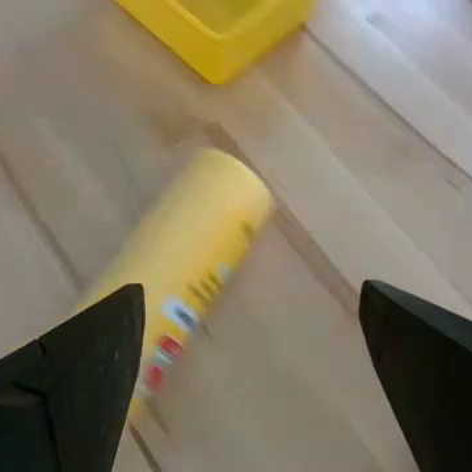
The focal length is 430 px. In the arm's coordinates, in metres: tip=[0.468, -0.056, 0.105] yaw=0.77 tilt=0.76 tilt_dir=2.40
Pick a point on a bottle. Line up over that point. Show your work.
Bottle: at (185, 262)
Where the gripper would land: (255, 357)
Offset right in the image ~ -0.030 m
Offset up in the image ~ 0.035 m
Image right, in the arm's axes = (cos(yaw), sin(yaw)) = (cos(0.77), sin(0.77)) = (0.718, 0.696)
Image up, in the arm's axes = (-sin(yaw), cos(yaw)) = (-0.696, 0.718)
Move = offset right * image right + offset up * image up = -0.030 * (0.718, 0.696) + 0.035 * (-0.696, 0.718) = (-0.046, 0.004) m
Target = tip + move = (0.468, -0.056) + (-0.046, 0.004) = (0.422, -0.052) m
Distance to move = sqrt((-0.046)**2 + 0.004**2) = 0.046 m
Lined up before moving (within 0.02 m)? 0.046 >= 0.02, so no
